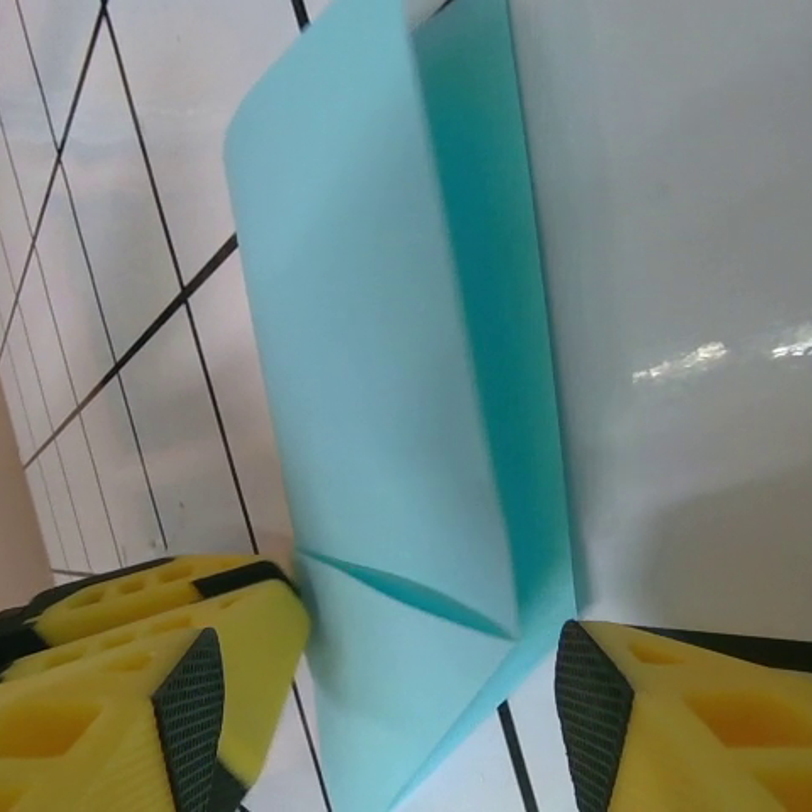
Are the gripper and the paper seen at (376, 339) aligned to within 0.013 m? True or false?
False.

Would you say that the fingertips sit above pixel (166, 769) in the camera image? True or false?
True.

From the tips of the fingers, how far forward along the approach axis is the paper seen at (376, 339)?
~56 mm.

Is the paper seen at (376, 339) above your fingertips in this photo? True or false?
True.

